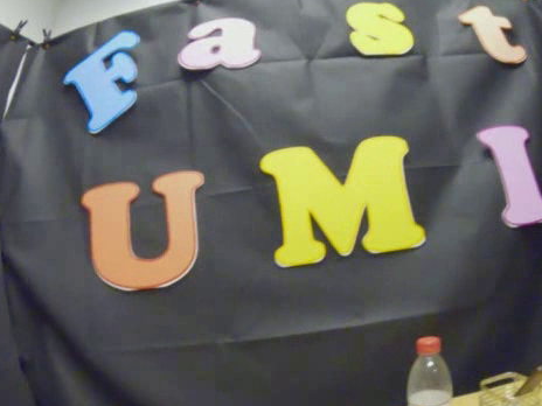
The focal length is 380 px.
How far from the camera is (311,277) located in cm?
83.4

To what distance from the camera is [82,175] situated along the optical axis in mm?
930

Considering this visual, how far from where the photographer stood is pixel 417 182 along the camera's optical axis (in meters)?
0.877

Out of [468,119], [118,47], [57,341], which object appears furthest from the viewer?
[118,47]

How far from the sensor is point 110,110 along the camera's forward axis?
97.2cm

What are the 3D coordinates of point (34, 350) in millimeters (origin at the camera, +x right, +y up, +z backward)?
(-635, -408, -766)

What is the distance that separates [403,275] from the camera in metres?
0.821

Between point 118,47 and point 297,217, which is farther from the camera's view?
point 118,47

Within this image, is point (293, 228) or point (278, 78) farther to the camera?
point (278, 78)

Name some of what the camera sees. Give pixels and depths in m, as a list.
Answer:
- red cap (429, 347): 0.429 m

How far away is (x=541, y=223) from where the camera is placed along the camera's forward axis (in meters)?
0.822

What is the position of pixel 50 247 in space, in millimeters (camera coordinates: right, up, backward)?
(-569, -109, -842)

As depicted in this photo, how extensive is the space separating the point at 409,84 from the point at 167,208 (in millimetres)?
739

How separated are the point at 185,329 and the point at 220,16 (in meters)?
1.039

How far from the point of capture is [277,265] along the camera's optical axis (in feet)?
2.780

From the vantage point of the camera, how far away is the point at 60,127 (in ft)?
3.153

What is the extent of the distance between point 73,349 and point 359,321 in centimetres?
71.6

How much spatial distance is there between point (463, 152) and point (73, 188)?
1033mm
